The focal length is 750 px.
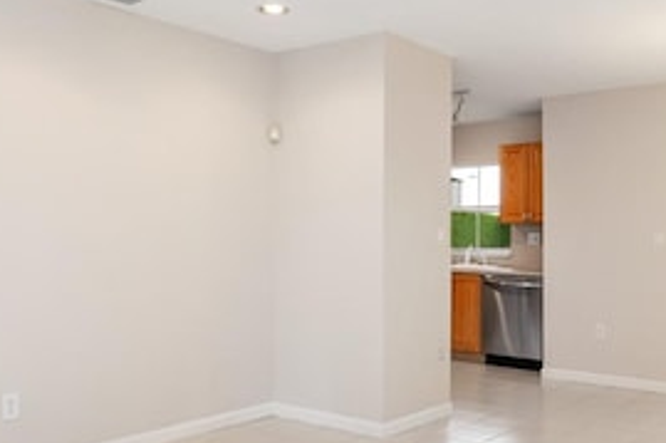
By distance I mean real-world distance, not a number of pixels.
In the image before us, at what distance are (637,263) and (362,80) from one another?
291 cm

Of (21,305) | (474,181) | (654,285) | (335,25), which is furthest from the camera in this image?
(474,181)

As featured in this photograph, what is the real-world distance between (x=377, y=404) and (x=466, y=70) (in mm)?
2607

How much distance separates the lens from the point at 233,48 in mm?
4966

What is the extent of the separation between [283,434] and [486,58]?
9.49 feet

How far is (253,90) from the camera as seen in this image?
201 inches

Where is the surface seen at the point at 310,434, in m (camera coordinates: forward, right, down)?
(4.71, -0.13, 1.33)

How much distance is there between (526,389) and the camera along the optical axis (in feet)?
20.0

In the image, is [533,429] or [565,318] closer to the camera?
[533,429]

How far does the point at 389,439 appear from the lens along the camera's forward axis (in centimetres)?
459

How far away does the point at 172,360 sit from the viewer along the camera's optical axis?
180 inches

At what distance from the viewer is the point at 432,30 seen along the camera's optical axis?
4.64 metres

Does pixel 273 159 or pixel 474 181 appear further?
pixel 474 181

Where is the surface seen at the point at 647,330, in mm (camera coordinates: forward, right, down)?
(5989, 2544, 879)

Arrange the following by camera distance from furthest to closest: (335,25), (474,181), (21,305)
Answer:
(474,181) → (335,25) → (21,305)

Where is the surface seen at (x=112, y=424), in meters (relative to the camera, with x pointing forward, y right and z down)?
(4.26, -1.23, 1.14)

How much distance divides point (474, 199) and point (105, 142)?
16.2 ft

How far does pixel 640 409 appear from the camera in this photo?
535 centimetres

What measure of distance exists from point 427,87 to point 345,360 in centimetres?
189

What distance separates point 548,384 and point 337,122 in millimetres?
3036

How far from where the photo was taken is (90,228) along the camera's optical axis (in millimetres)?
4163

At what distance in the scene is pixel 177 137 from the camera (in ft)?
15.2

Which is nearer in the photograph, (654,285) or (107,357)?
(107,357)
